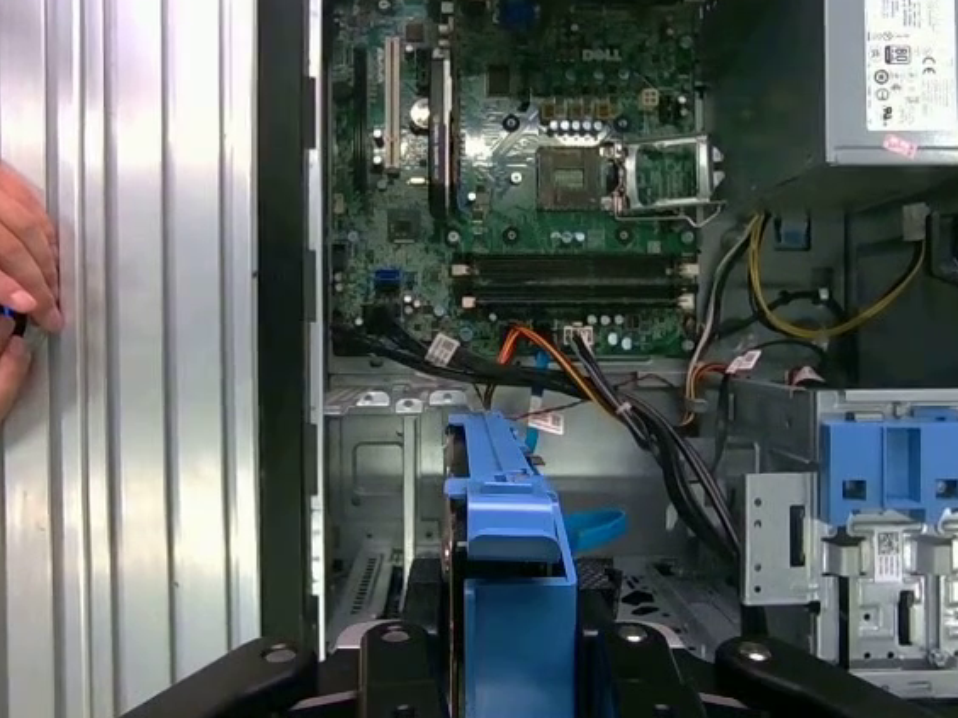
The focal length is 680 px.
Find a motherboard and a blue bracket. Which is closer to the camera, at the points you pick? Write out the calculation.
Motherboard: pixel (520, 158), depth ≈ 44.9 cm
Blue bracket: pixel (924, 464), depth ≈ 29.7 cm
Depths: 29.7 < 44.9
Closer: blue bracket
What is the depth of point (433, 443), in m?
0.459
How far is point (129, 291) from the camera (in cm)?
46.3
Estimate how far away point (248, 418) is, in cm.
46.3
